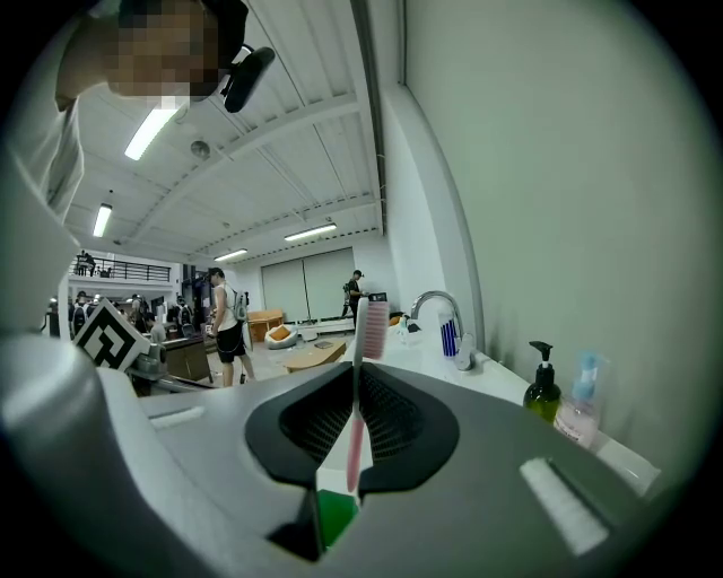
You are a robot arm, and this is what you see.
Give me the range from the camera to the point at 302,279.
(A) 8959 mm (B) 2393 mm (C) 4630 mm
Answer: C
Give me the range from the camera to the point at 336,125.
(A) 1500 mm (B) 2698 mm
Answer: A
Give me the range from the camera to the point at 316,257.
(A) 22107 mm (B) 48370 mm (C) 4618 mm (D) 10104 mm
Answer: C
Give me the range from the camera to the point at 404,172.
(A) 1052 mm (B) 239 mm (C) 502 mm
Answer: A
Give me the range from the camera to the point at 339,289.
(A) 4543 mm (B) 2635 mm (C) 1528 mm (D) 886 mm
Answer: A
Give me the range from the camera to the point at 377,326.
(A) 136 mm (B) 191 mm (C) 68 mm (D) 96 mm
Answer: D
